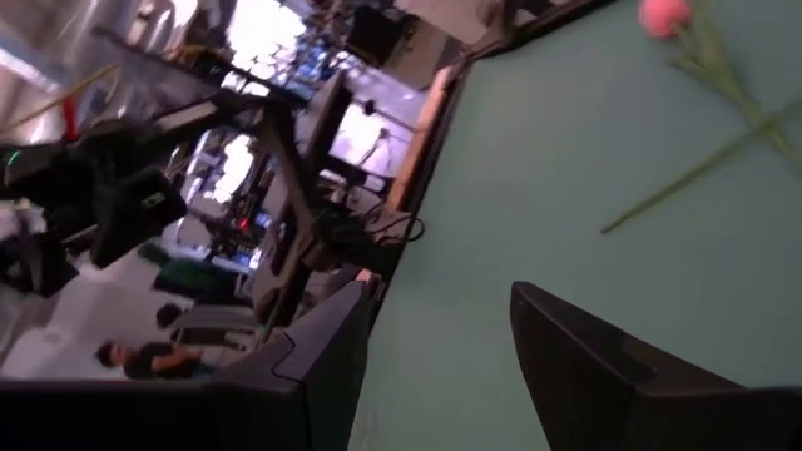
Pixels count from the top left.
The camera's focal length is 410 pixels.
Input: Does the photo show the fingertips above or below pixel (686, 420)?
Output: Above
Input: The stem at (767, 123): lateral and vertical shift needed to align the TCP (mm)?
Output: Right: 232 millimeters, up: 26 millimeters
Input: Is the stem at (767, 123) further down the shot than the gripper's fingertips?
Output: No
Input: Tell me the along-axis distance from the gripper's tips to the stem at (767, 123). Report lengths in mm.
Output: 182 millimeters
